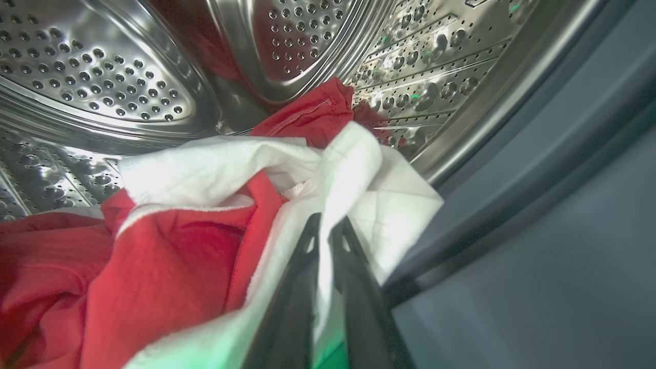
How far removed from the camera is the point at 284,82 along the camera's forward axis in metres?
0.34

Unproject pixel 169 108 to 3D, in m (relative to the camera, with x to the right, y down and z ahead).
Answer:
(-0.199, -0.112, 0.306)

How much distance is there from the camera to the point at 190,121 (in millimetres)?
326

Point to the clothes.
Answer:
(180, 255)

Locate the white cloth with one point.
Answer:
(231, 163)

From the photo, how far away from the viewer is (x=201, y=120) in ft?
1.09

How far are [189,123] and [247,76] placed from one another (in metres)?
0.10

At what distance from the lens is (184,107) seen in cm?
31.3

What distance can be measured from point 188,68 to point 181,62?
10mm

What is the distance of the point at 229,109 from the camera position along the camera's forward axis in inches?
13.30

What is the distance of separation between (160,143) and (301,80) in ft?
0.66

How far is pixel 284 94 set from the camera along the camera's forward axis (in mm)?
347

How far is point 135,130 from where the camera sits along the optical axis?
0.30m

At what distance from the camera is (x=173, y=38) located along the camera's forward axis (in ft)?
0.86

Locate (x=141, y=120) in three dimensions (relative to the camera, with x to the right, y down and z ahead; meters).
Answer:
(-0.231, -0.096, 0.299)
